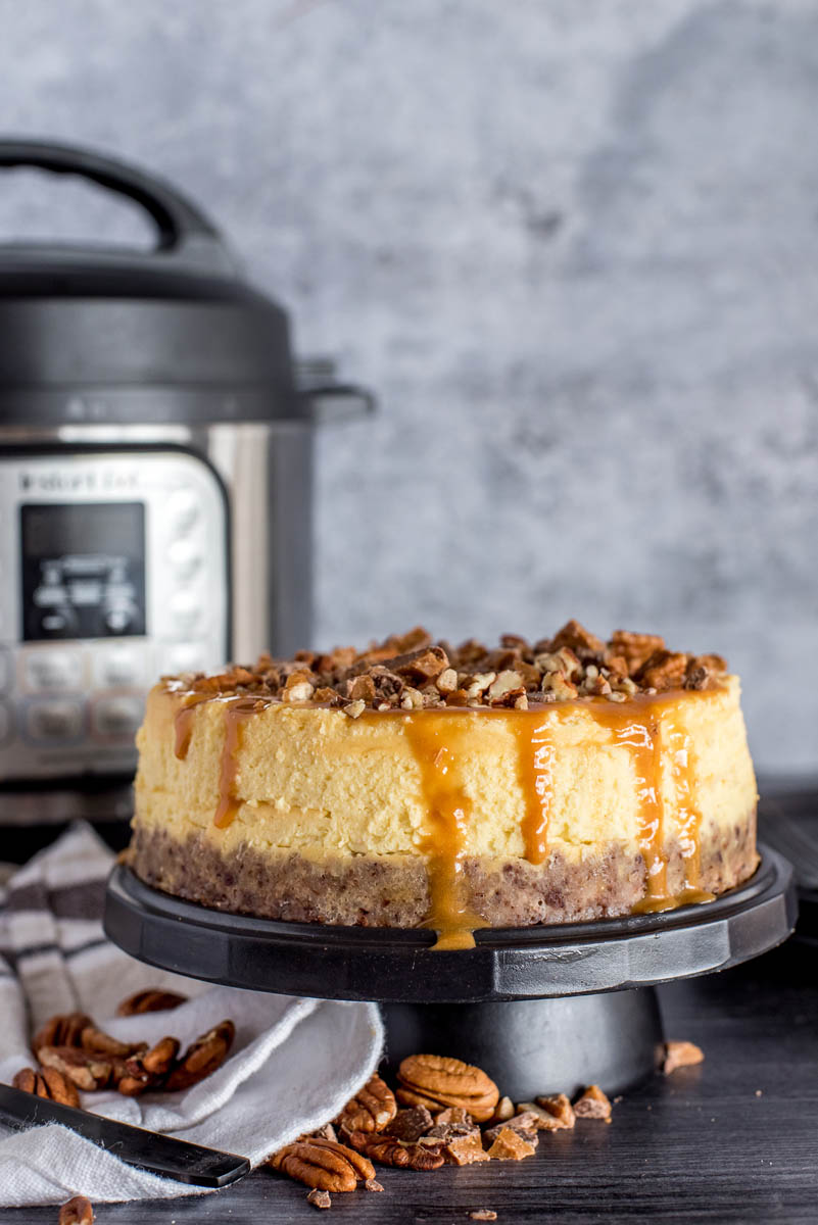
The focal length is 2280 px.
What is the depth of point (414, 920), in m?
0.64
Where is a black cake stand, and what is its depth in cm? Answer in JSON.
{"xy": [487, 984], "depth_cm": 63.0}
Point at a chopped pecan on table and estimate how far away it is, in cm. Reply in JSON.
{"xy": [322, 1164], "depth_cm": 64.4}
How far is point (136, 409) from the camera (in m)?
0.90
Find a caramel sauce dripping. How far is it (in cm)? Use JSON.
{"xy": [442, 828], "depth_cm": 63.9}
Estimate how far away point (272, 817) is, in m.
0.66
